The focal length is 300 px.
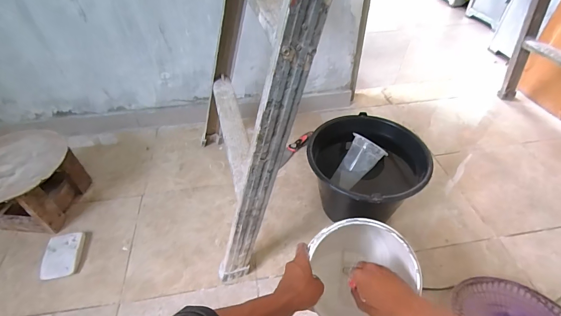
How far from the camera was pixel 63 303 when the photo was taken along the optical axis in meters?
0.637

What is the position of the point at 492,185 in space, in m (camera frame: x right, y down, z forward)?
(0.592, 0.076, 0.831)

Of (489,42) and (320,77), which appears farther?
(489,42)

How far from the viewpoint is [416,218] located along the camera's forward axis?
30.25 inches

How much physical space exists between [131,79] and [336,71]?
663 millimetres

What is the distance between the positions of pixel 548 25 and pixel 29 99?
170.0cm

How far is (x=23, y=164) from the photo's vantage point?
68.6 centimetres

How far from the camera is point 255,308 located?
354 mm

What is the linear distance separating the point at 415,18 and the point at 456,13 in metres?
0.238

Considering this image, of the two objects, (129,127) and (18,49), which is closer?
(18,49)

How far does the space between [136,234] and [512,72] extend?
131.4 cm

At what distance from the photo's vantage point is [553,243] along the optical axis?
700 millimetres

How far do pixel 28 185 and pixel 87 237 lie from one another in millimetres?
173

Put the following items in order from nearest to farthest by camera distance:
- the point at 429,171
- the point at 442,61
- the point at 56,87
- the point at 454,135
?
the point at 429,171
the point at 56,87
the point at 454,135
the point at 442,61

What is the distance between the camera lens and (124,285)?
0.659 m

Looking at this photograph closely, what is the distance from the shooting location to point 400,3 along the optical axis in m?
2.123

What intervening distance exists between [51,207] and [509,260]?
109.2cm

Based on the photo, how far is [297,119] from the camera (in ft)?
3.597

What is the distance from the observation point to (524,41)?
3.062 feet

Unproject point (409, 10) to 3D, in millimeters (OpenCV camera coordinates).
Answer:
(895, -1023, 2060)

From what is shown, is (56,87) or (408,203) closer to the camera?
(408,203)

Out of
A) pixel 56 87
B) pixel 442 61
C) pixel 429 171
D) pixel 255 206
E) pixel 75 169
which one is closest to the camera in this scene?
pixel 255 206

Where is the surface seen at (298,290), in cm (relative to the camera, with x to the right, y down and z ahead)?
(2.6, 18.6, 41.9)
